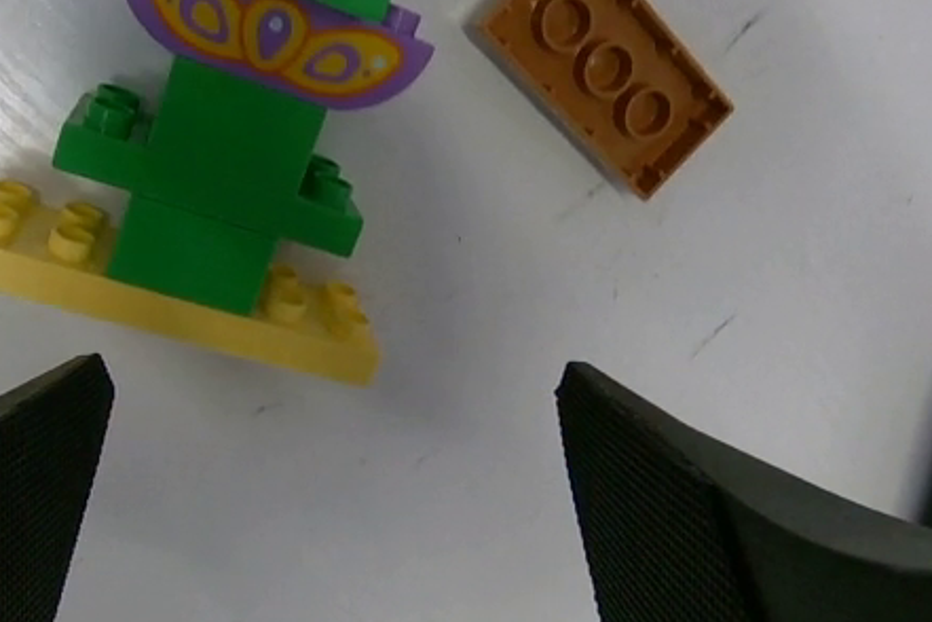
Moving leftward in the image from the orange brick located at (603, 56), is the gripper heading away from or toward the stacked legos located at (208, 134)? Toward.
From the camera's view, to catch the stacked legos located at (208, 134) before it topples sideways into the orange brick located at (603, 56), put the support on its left or right side? Right.
